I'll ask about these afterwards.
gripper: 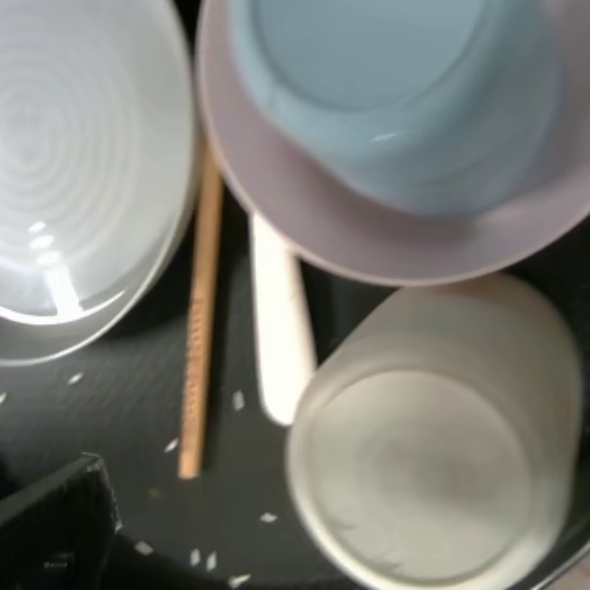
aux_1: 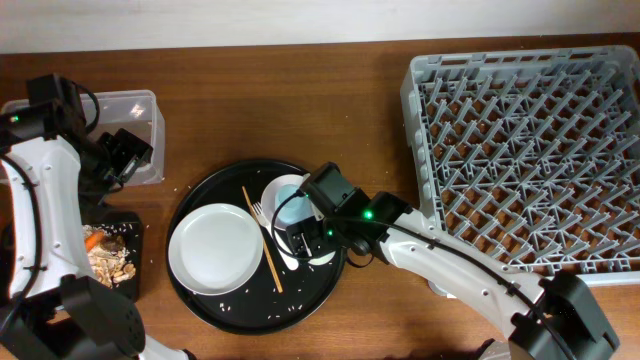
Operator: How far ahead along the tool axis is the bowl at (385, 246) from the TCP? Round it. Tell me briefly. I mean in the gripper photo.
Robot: Close to 3 inches.
